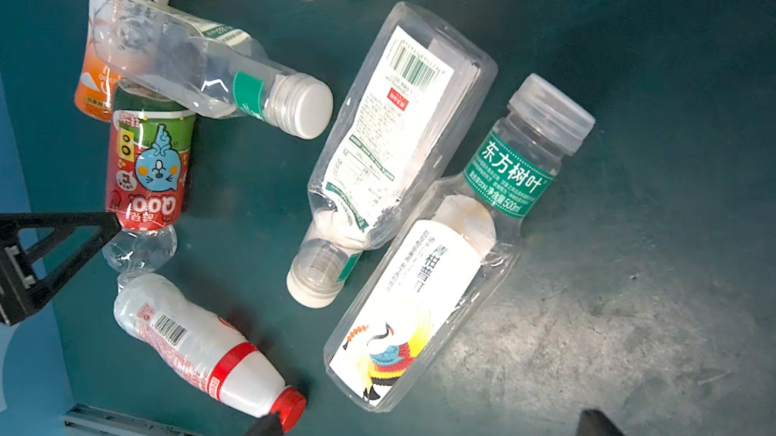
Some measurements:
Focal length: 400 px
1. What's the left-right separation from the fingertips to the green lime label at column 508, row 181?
That's 44 mm to the right.
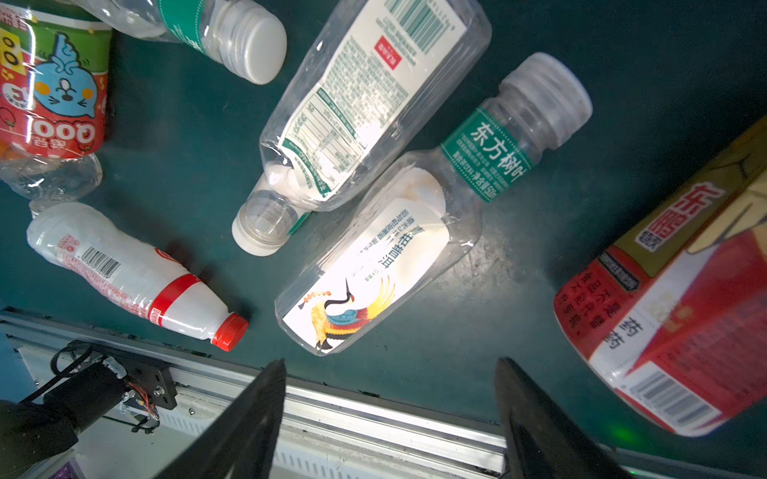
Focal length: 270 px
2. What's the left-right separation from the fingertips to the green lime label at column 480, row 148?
That's 46 mm to the right.
